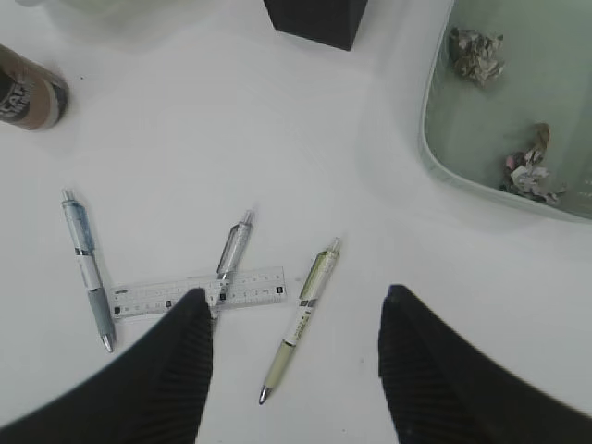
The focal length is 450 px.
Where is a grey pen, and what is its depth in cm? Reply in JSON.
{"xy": [77, 219], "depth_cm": 40.5}
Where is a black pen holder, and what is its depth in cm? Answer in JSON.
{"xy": [329, 22], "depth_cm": 35.3}
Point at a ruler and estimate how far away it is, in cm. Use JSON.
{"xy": [257, 287], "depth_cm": 38.5}
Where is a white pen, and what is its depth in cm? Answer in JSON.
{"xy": [324, 265], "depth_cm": 37.1}
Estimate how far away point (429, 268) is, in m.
0.369
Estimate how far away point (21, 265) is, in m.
0.419
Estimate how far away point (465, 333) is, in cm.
36.1
